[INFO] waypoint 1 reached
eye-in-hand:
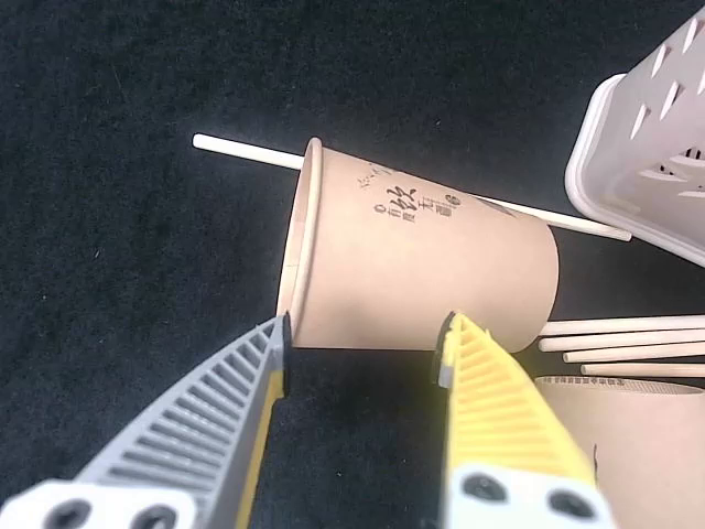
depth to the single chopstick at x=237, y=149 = 225 millimeters
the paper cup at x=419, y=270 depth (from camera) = 153 millimeters
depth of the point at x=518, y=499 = 74 millimeters
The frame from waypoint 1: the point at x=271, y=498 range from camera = 201 millimeters
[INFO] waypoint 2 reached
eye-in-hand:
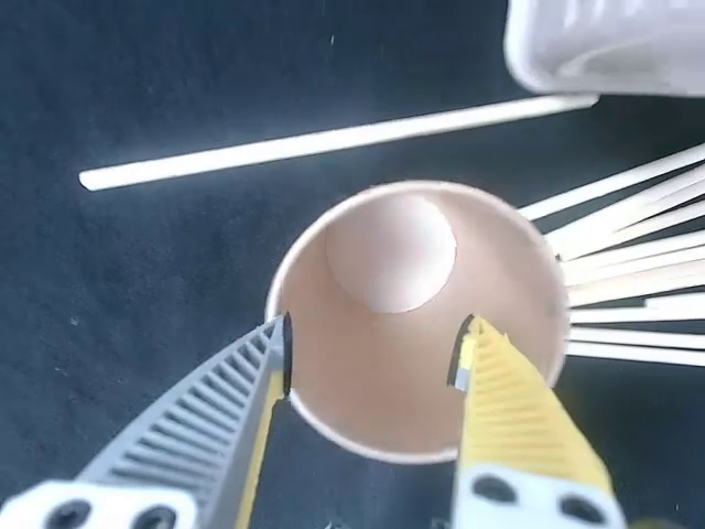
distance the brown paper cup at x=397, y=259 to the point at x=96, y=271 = 131 millimeters
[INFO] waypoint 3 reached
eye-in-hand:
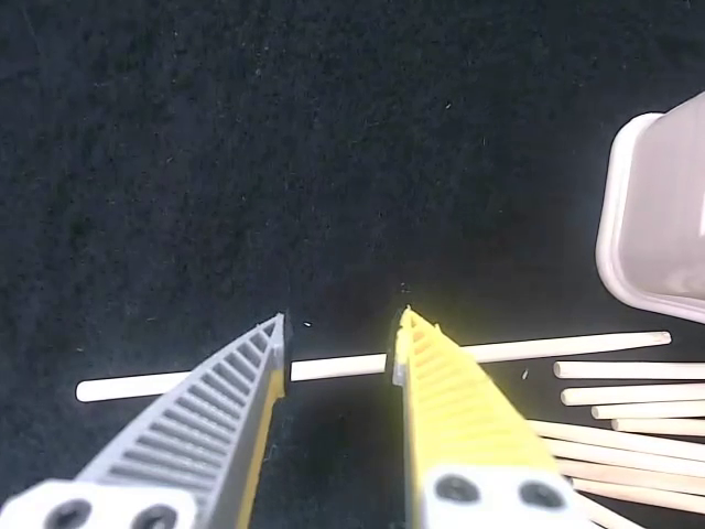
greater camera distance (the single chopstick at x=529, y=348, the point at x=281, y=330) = The single chopstick at x=529, y=348
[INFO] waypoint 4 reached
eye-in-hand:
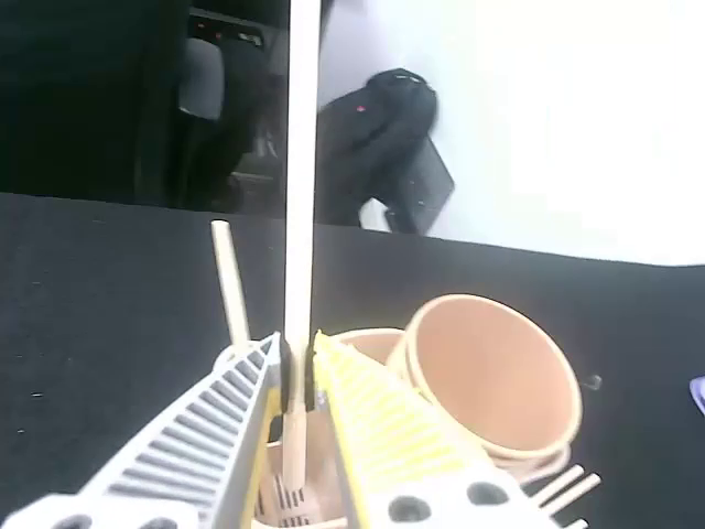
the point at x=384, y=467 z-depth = 84 millimeters
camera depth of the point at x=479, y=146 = 891 millimeters
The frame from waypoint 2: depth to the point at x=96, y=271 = 219 millimeters
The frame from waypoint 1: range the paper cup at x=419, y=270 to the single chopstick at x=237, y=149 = 114 millimeters
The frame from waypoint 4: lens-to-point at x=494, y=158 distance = 864 millimeters
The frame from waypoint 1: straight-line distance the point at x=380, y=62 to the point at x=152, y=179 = 118 millimeters
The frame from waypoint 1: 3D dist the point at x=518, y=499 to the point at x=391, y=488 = 141 millimeters
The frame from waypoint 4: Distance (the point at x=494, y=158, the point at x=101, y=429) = 739 millimeters
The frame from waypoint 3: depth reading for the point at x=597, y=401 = 172 millimeters
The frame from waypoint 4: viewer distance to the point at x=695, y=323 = 604 millimeters
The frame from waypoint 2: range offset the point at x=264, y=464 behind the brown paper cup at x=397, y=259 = 33 millimeters
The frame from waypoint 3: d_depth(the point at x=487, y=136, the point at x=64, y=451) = 28 millimeters
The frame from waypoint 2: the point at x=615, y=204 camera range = 207 millimeters
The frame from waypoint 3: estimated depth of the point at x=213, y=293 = 165 millimeters
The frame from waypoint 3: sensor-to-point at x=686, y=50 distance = 196 millimeters
